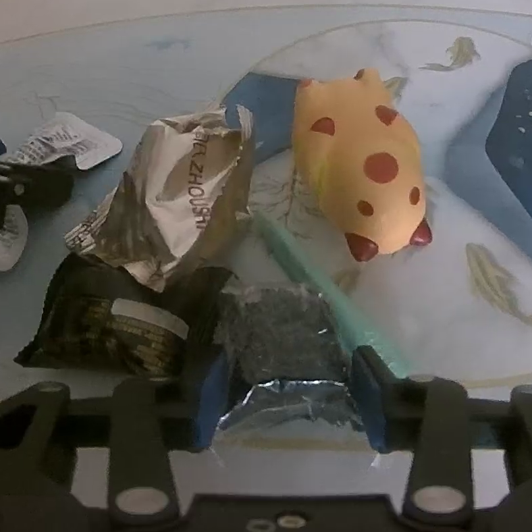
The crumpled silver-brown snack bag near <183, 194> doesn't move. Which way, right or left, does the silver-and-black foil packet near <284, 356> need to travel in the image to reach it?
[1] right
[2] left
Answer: [2] left
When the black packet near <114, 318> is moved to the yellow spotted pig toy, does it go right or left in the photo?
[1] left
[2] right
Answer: [2] right
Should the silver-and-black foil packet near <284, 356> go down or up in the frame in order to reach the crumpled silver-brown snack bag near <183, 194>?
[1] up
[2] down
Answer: [1] up
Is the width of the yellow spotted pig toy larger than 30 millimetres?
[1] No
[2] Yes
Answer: [2] Yes
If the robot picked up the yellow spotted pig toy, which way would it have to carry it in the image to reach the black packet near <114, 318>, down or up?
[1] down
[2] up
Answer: [1] down
